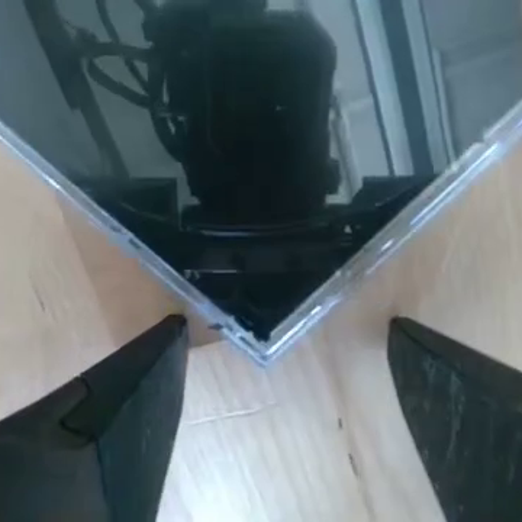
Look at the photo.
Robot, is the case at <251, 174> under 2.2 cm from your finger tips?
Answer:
No.
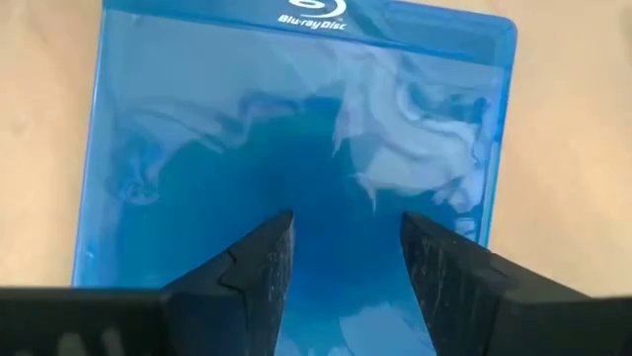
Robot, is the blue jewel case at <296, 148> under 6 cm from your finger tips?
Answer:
Yes.
